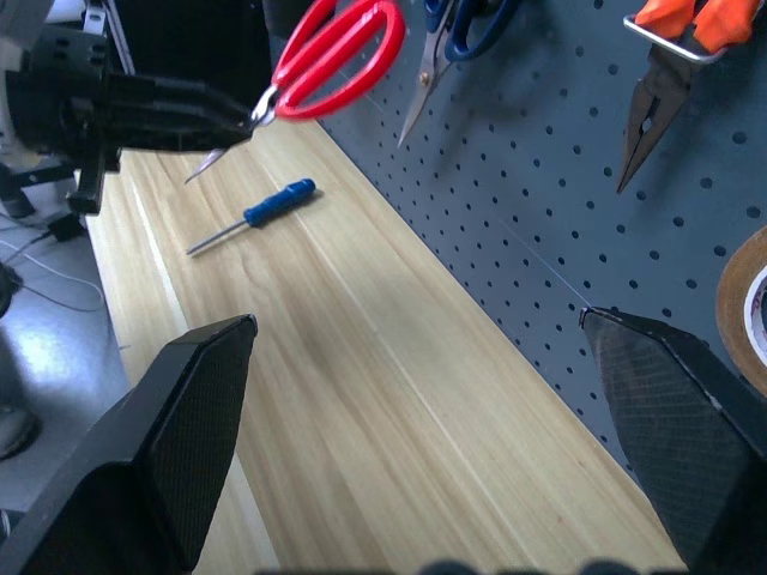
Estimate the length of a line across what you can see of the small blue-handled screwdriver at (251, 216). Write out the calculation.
Actual span ≈ 14.7 cm
Edge pixels: (189, 248), (314, 184)
Span in the image = √((314 − 189)² + (248 − 184)²) = 140 px
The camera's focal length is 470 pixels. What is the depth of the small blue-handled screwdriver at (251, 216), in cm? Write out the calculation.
Distance from the camera = focal length × actual span / span in the image = 470 × 14.7 / 140 = 49.4 cm
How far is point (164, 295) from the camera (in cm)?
41.3
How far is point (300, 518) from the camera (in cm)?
30.2
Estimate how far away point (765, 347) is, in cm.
21.1
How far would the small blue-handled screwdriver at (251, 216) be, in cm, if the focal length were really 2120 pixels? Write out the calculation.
Distance from the camera = focal length × actual span / span in the image = 2120 × 14.7 / 140 = 222.6 cm
